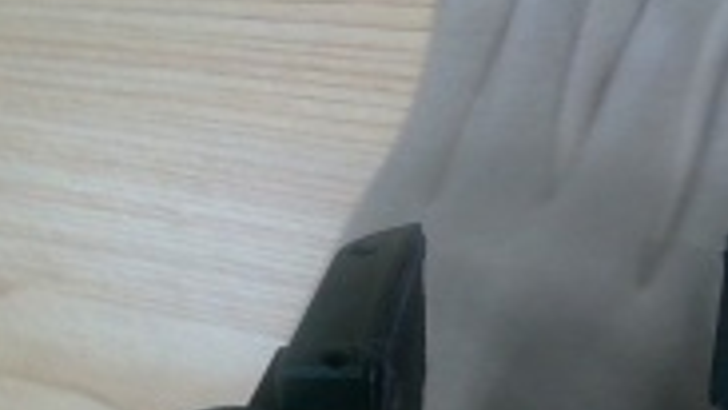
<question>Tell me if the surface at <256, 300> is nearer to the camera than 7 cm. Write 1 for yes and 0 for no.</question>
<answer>0</answer>
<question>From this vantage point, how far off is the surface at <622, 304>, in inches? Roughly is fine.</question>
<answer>5 in.</answer>
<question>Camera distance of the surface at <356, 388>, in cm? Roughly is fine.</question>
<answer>7 cm.</answer>
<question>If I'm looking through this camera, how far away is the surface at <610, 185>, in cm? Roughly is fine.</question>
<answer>14 cm.</answer>
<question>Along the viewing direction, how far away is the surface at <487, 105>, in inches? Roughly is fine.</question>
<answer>6 in.</answer>
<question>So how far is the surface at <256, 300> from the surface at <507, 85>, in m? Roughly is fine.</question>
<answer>0.06 m.</answer>
